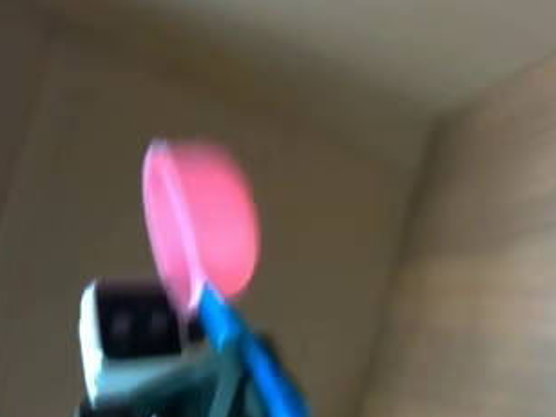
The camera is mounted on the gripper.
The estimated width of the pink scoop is 45 millimetres.
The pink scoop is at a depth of 230 millimetres.
